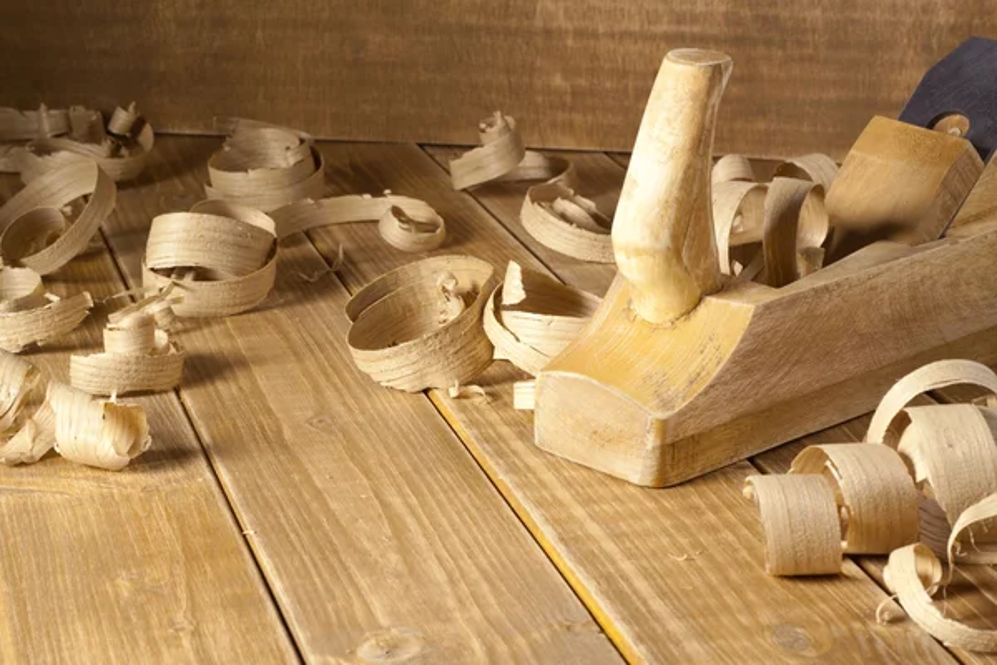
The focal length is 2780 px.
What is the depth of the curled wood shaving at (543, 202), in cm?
153.2
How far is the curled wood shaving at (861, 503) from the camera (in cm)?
115.0
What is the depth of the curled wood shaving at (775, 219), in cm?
128.4
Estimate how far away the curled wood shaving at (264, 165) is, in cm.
154.7
